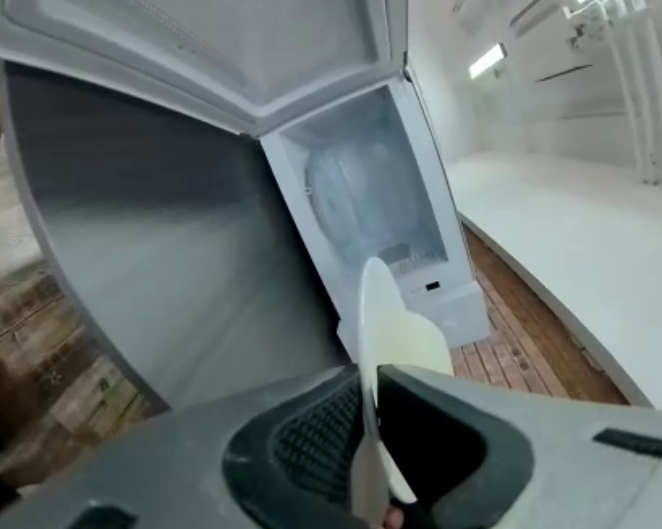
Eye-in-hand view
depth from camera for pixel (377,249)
576 millimeters

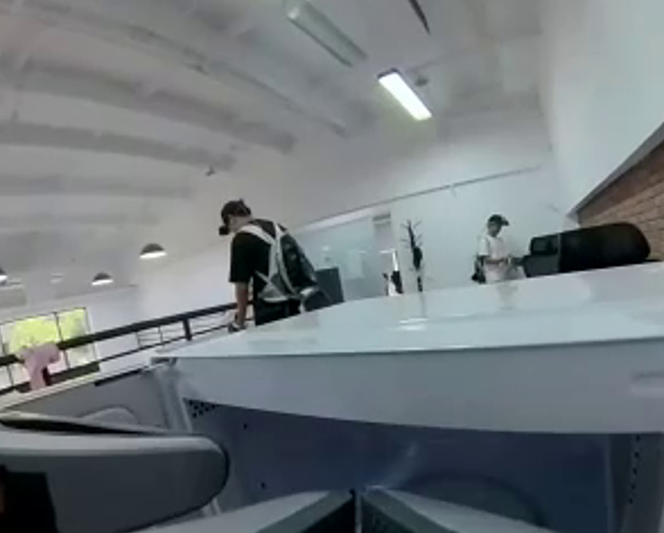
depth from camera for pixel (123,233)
5606 millimeters

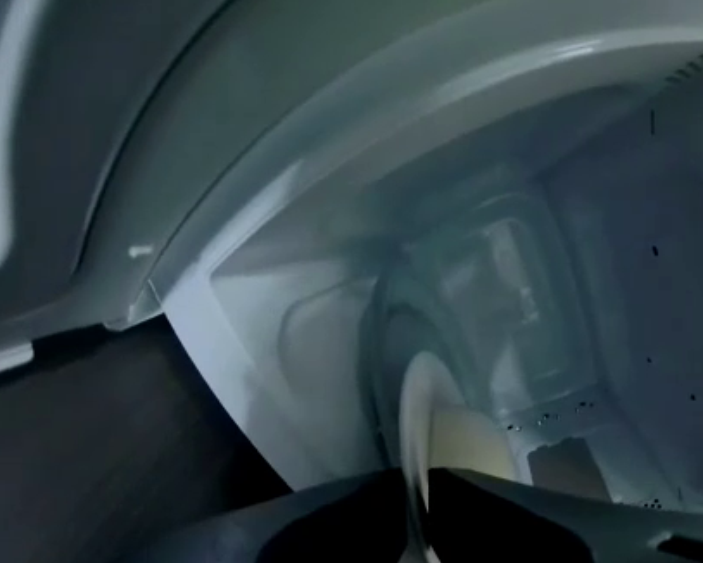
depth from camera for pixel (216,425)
96 millimeters

